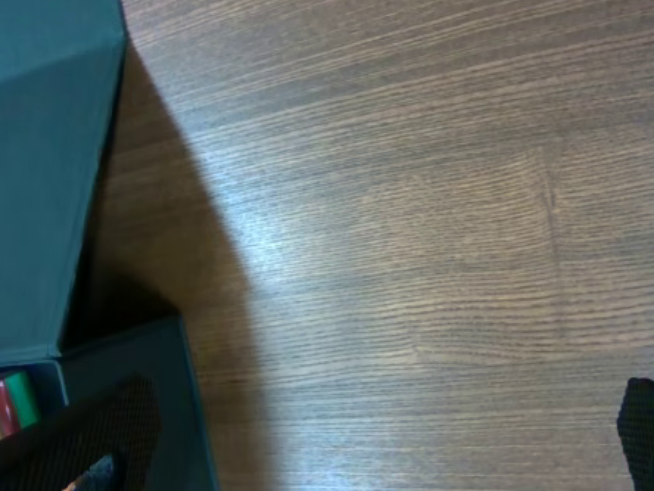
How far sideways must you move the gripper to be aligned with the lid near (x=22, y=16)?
My estimate is 23.0 cm to the left.
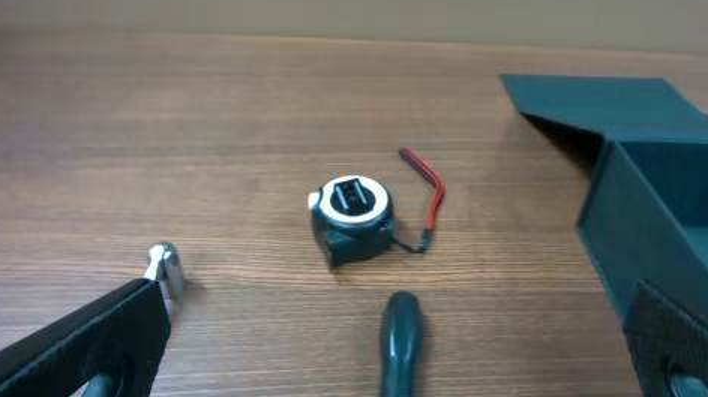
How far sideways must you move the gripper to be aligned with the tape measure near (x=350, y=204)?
My estimate is 3.1 cm to the left.
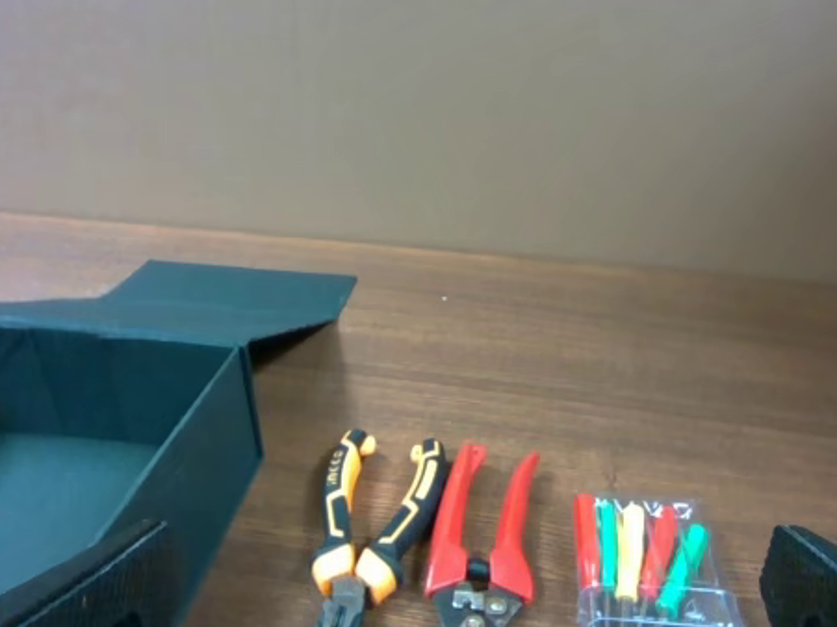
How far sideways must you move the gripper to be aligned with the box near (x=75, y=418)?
My estimate is 23.5 cm to the left.
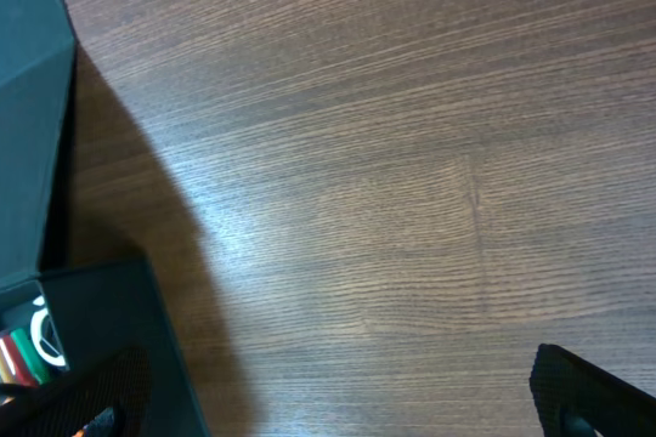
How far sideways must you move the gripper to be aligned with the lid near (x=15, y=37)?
My estimate is 25.3 cm to the left.
